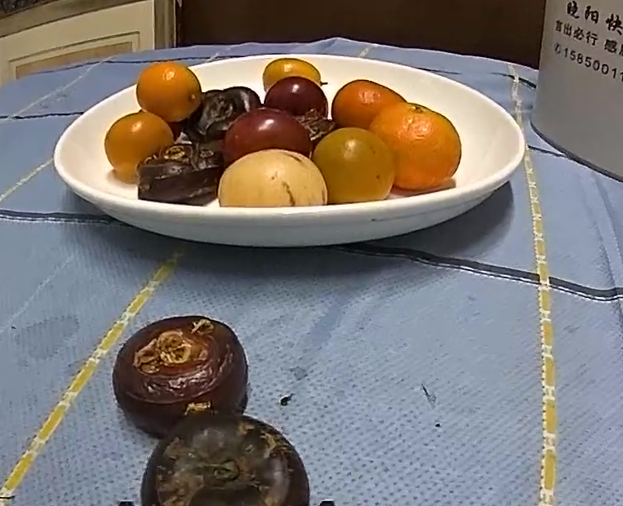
What's the camera depth reading for point (175,369) (cm)?

13.5 centimeters

What's the camera depth reading for point (180,166) (cm)?

22.6 centimeters

What's the camera depth reading for point (516,92) (cm)?

43.3 centimeters

What's the camera depth reading for point (404,24) (cm)?

101.2 centimeters

What's the camera depth reading for point (480,148) (cm)?

27.1 centimeters

What's the camera depth reading for point (50,427) (cm)?

14.1 centimeters

Camera distance of point (349,223) (cm)?

17.8 centimeters

How long would a straight line from point (516,92) to point (180,166) be (cm)?

34.6 centimeters

